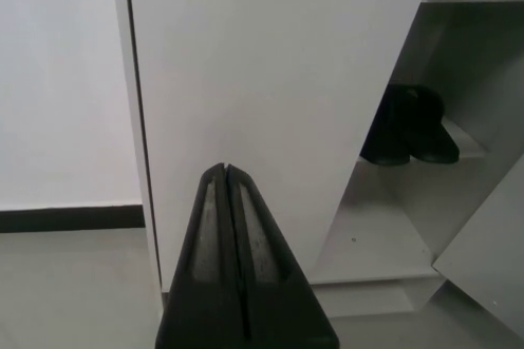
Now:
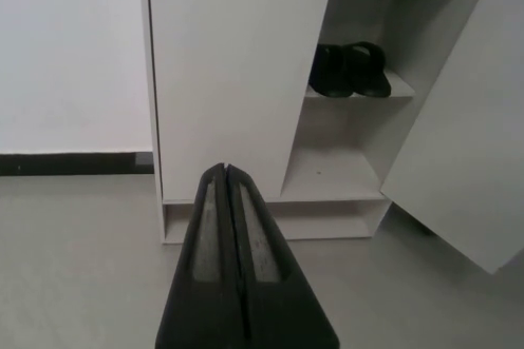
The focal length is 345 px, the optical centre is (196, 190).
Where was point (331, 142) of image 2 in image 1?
[364, 195]
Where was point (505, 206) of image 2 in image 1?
out of view
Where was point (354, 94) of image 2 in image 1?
[410, 159]
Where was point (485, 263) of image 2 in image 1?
out of view
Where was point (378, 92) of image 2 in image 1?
[443, 158]
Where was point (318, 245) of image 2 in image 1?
[352, 325]
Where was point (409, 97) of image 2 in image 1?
[479, 158]
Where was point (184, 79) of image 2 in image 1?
[185, 162]
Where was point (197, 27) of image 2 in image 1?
[204, 97]
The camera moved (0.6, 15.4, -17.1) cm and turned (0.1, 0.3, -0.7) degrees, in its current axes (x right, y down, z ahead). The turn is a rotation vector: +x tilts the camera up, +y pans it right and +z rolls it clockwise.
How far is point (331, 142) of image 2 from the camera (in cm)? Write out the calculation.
Same point in image 1: (364, 195)
Lens distortion: small
Without the rotation = (364, 195) rotated by (-0.1, -0.3, 0.7) degrees = (362, 198)
Disparity in y = 198 − 142 = 56 px
Pixels from centre = 198 − 190 = 8 px
Depth = (focal length × move down − pixels from centre × move ahead) ÷ disparity = (345 × 15.4 − 8 × (-17.1)) ÷ 56 = (5313 − (-136.8)) ÷ 56 = 5449.8 ÷ 56 = 97.3 cm
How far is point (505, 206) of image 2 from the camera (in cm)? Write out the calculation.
Same point in image 1: out of view, so can't triangulate
Depth by eye ≈ 60.0 cm
